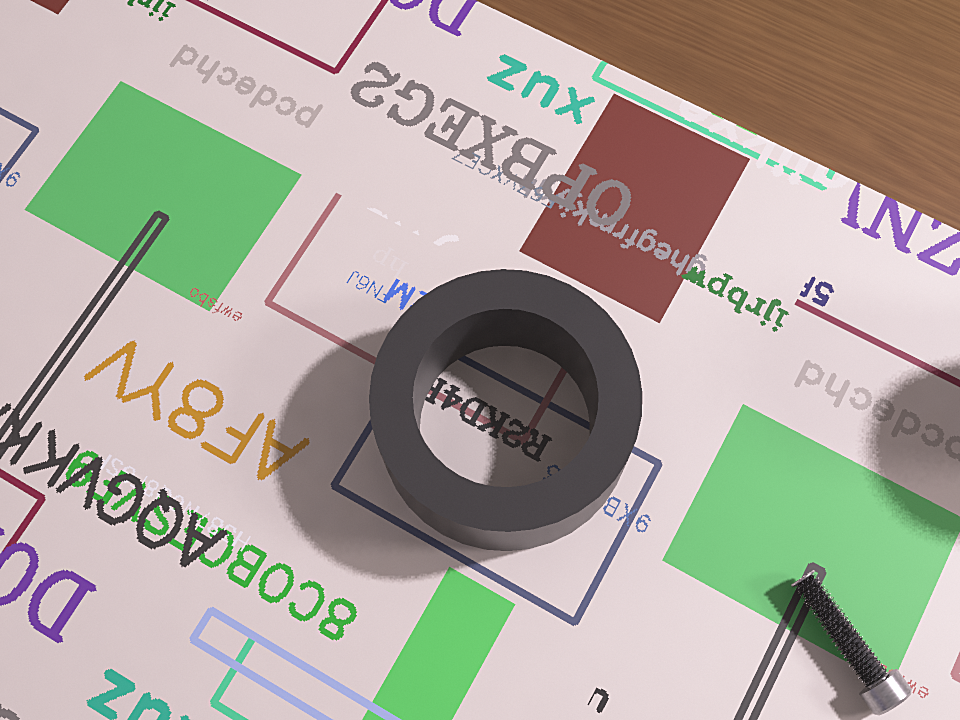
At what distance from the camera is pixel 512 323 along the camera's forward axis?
0.511 meters

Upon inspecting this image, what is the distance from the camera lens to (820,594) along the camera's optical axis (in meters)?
0.491

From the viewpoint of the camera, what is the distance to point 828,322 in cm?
54.2

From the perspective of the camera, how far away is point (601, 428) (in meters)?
0.478

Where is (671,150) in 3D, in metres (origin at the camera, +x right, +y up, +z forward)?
(0.092, 0.101, 0.570)

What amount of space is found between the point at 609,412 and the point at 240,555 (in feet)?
0.564

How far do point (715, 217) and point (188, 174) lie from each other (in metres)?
0.253

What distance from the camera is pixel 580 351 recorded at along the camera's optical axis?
49.5 centimetres

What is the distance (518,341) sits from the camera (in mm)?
533

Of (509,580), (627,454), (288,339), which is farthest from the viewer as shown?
(288,339)

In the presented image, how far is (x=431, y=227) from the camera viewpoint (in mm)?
559

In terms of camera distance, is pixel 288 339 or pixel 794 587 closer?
pixel 794 587

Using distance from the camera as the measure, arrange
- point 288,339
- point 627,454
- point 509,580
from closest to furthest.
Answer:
1. point 627,454
2. point 509,580
3. point 288,339

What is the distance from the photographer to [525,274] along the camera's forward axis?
499 millimetres

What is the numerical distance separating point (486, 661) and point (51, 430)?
22.0 centimetres

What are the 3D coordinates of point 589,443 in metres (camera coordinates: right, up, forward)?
(0.044, -0.034, 0.476)

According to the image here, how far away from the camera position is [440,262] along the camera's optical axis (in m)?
0.554

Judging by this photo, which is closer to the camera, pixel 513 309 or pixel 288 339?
pixel 513 309

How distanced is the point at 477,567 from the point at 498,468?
0.146ft

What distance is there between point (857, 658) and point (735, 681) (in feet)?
0.165

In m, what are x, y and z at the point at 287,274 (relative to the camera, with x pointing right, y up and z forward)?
(-0.090, 0.040, 0.553)

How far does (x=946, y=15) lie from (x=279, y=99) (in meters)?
1.281
